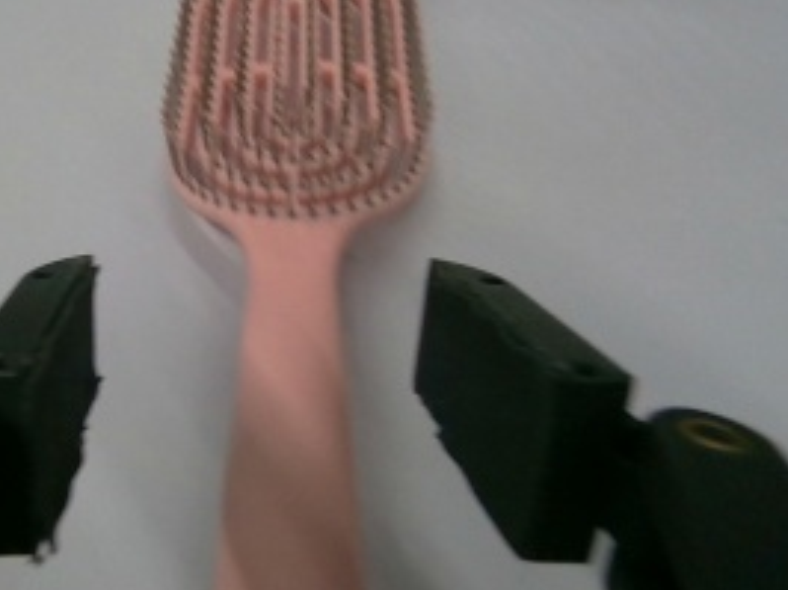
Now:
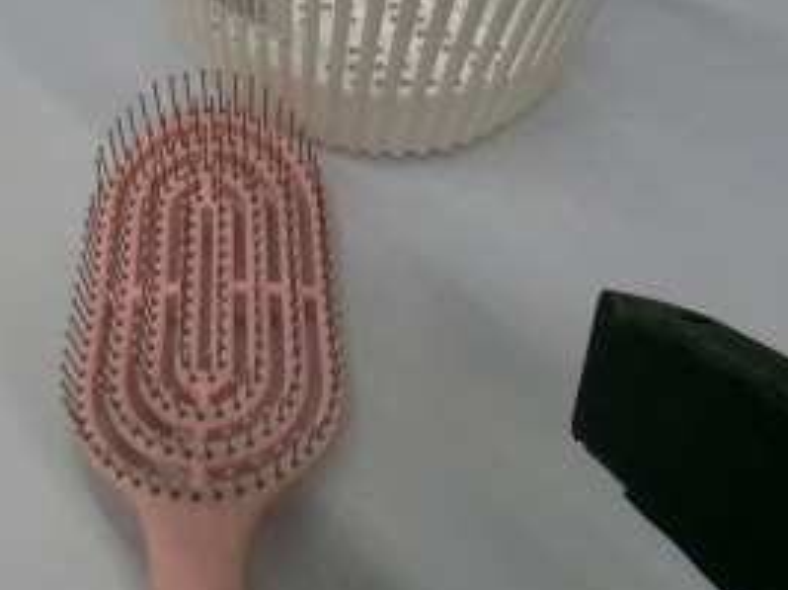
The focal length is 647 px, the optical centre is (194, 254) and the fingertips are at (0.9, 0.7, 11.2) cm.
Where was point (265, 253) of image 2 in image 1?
[352, 41]
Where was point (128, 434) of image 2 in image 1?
[225, 175]
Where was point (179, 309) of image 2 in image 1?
[270, 84]
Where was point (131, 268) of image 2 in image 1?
[222, 54]
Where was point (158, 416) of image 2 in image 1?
[252, 162]
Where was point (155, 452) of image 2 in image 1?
[251, 187]
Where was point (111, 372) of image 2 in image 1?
[204, 132]
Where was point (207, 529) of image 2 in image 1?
[303, 239]
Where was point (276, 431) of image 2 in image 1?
[366, 174]
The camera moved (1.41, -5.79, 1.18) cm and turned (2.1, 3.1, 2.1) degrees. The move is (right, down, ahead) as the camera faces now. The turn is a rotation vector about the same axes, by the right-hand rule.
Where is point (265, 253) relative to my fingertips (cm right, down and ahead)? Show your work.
In image 1: (352, 41)
Lens distortion: small
With the camera's turn undone = (352, 41) rotated by (-2.1, -3.1, -2.1) degrees = (307, 64)
Shift in y = 64 - 253 = -189 px
Pixels from centre = 64 - 254 = -190 px
Depth = (focal length · move down - pixels from centre · move ahead) / shift = (647 · (-5.79) - (-190) · 1.18) / (-189) = (-3746.13 - (-224.2)) / (-189) = -3521.93 / (-189) = 18.6 cm
Right of the camera = (x - centre x) · depth / focal length = (265 - 194) · 18.6 / 647 = 2.0 cm
Down from the camera = (y - centre y) · depth / focal length = (253 - 254) · 18.6 / 647 = 0.0 cm
Offset = (right, down, depth) - fingertips = (2.0, 0.0, 18.6) - (0.9, 0.7, 11.2) = (1.1, -0.7, 7.4) cm
Between the fingers? no
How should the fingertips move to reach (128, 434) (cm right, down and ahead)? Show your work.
In image 1: (225, 175)
Lens distortion: small
With the camera's turn undone = (225, 175) rotated by (-2.1, -3.1, -2.1) degrees = (187, 199)
Shift in y = 199 - 434 = -235 px
Pixels from centre = 199 - 254 = -55 px
Depth = (focal length · move down - pixels from centre · move ahead) / shift = (647 · (-5.79) - (-55) · 1.18) / (-235) = (-3746.13 - (-64.9)) / (-235) = -3681.23 / (-235) = 15.7 cm
Right of the camera = (x - centre x) · depth / focal length = (128 - 194) · 15.7 / 647 = -1.6 cm
Down from the camera = (y - centre y) · depth / focal length = (434 - 254) · 15.7 / 647 = 4.4 cm
Offset = (right, down, depth) - fingertips = (-1.6, 4.4, 15.7) - (0.9, 0.7, 11.2) = (-2.5, 3.7, 4.5) cm
Between the fingers? no
